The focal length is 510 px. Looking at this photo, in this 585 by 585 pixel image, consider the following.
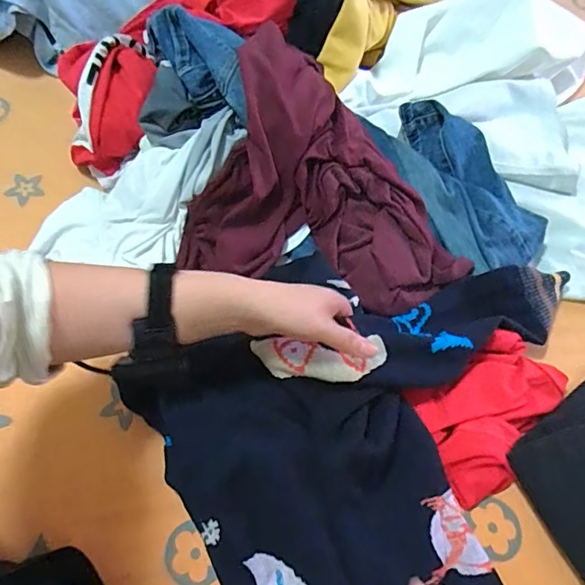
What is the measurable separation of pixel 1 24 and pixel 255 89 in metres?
0.418

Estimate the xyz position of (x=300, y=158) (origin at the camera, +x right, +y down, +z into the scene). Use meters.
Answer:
(0.009, -0.153, 0.582)

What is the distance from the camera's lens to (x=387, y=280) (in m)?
0.576

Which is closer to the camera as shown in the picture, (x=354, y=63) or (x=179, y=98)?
(x=179, y=98)

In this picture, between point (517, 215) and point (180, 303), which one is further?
point (517, 215)

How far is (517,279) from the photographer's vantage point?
593mm

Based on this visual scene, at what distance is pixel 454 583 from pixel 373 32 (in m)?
0.737

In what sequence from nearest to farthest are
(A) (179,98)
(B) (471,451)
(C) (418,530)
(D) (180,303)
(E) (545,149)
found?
(D) (180,303), (C) (418,530), (B) (471,451), (A) (179,98), (E) (545,149)

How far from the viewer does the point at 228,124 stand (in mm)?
575

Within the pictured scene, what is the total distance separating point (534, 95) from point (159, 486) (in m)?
0.742

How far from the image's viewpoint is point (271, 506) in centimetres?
47.5

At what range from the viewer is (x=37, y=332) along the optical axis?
0.380 m

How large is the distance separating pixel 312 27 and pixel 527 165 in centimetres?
36.5

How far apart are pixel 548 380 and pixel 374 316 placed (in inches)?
7.88

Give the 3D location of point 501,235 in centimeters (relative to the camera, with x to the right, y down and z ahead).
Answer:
(24.8, -6.8, 60.7)

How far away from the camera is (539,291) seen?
1.956ft

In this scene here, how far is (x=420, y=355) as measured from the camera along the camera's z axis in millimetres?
512

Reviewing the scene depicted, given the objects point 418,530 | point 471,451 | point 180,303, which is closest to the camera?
point 180,303

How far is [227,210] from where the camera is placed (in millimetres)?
581

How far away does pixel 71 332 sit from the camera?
1.298 ft

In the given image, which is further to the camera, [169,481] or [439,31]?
[439,31]

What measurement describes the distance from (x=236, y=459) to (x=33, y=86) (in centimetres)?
61.6

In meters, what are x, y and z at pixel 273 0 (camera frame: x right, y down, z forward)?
(-0.027, -0.409, 0.714)
